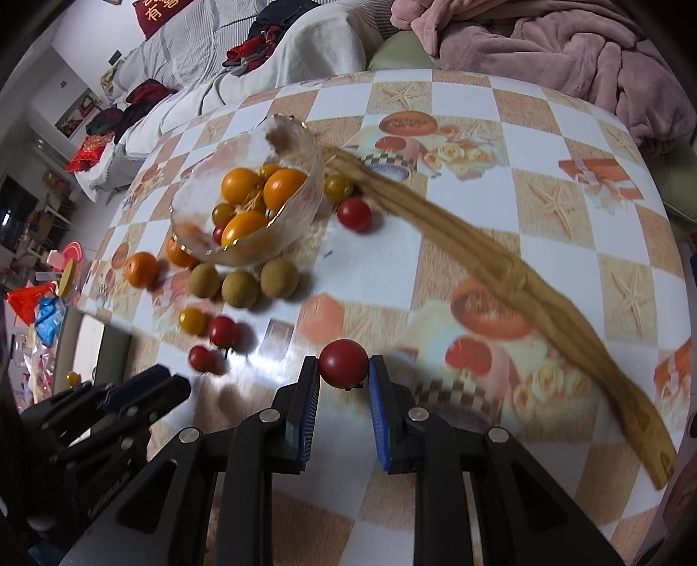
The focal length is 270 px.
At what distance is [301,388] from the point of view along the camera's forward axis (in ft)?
0.29

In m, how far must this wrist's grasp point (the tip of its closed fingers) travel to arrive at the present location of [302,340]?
0.04

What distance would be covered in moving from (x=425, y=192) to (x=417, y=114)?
0.331ft

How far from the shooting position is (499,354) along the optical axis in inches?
4.93

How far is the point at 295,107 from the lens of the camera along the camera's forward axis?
25.3 cm

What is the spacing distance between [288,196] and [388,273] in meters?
0.08

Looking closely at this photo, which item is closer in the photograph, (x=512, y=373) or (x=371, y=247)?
(x=512, y=373)

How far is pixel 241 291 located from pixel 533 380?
18.2 cm

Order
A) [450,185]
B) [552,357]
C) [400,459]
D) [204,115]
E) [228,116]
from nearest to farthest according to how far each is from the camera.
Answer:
[400,459] < [552,357] < [450,185] < [228,116] < [204,115]

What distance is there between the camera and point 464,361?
0.427ft

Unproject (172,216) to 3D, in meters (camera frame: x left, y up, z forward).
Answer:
(0.132, 0.063, 0.171)

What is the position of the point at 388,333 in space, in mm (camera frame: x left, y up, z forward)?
(-26, -20, 147)

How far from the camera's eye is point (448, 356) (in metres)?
0.13

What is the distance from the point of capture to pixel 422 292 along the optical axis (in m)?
0.15

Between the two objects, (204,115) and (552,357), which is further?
(204,115)

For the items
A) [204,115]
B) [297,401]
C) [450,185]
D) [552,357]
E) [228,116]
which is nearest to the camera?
[297,401]

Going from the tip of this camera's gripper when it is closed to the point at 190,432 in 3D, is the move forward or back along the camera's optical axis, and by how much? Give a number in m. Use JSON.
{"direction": "back", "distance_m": 0.067}

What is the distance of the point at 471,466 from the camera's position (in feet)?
0.20

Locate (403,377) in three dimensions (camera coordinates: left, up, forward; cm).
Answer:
(-3.3, -4.3, 13.7)

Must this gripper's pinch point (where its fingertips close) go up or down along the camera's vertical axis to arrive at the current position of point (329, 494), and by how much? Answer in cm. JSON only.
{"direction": "down", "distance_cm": 7.7}

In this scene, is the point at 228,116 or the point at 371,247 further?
the point at 228,116

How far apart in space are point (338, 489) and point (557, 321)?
0.503ft

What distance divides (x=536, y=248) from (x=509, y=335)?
0.06 meters

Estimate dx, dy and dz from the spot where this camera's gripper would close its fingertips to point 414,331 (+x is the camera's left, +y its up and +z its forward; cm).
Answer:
(-3.9, 1.7, 1.4)

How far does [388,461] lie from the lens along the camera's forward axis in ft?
0.21

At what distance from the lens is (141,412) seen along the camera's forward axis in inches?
4.23

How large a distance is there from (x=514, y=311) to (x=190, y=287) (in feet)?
0.72
